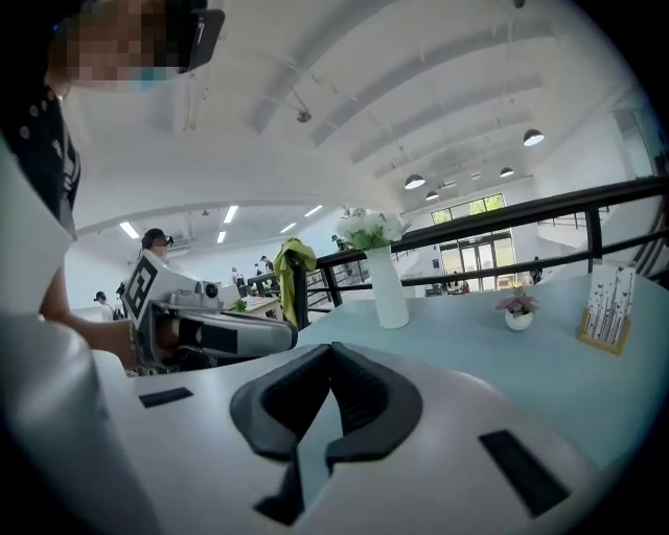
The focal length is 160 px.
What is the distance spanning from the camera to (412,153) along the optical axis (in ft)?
11.760

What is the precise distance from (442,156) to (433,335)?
556.8cm

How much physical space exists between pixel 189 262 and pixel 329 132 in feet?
17.177

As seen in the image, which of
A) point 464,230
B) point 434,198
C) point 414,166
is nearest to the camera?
point 464,230

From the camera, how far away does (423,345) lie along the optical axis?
1.015 feet

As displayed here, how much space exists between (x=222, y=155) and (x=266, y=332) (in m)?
3.007

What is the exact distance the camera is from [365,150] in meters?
3.496

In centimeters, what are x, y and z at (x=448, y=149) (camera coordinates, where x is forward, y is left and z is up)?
(338.8, -328.6, 327.6)

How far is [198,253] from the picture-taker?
3941mm

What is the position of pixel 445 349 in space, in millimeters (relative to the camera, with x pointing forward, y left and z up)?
(268, -232, -182)

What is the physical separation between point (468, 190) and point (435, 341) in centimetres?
631.0

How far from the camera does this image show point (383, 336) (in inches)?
15.73

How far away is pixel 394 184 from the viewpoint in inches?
193.74

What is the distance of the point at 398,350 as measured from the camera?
0.323m

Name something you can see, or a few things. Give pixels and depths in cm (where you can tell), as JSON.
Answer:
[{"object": "card stand", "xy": [609, 308]}, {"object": "dark railing", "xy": [543, 214]}, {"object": "white vase", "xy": [389, 284], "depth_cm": 42.5}, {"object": "yellow-green garment", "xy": [286, 280], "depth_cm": 95.8}, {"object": "small potted plant", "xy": [517, 310]}]

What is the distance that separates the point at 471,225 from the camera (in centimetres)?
47.4

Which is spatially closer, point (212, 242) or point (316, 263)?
point (316, 263)

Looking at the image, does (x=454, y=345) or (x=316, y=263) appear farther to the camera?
(x=316, y=263)
